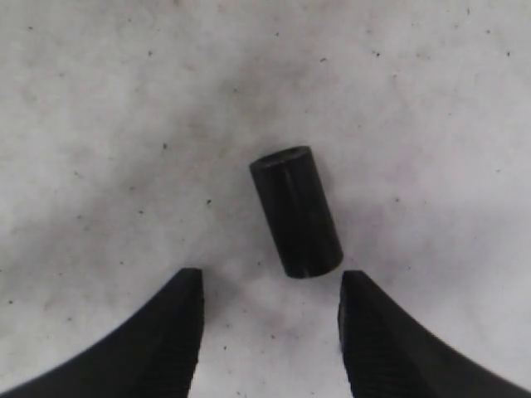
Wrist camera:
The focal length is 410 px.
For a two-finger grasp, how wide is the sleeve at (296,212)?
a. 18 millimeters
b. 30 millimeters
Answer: a.
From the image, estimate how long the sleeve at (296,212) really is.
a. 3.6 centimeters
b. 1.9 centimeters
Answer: a.
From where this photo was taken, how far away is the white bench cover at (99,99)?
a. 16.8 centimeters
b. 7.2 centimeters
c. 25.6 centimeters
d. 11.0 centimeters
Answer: d.
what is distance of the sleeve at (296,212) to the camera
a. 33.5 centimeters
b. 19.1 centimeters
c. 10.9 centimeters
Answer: c.
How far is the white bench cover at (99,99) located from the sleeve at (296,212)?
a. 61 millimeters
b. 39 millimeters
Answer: a.
